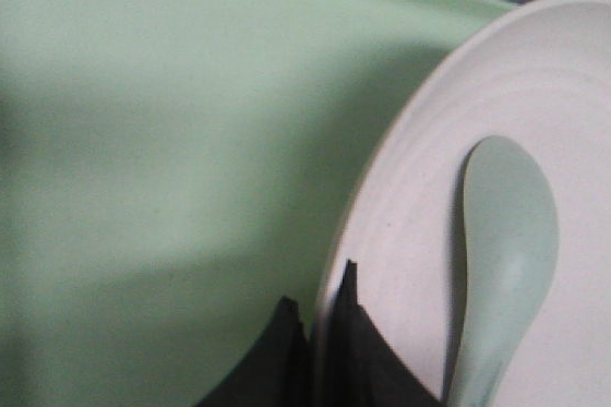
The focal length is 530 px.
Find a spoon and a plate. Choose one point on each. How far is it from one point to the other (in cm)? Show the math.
Spoon: pixel (511, 217), depth ≈ 18.3 cm
Plate: pixel (566, 78), depth ≈ 18.8 cm
Offset in the image plane ≈ 5.3 cm
Depth offset = 18.8 - 18.3 = 0.5 cm
Straight-line distance = sqrt(offset in the image plane^2 + depth offset^2) = sqrt(5.3^2 + 0.5^2) = 5.3 cm
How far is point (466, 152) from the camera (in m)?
0.179
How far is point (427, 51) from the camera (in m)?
0.242
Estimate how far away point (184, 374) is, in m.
0.156
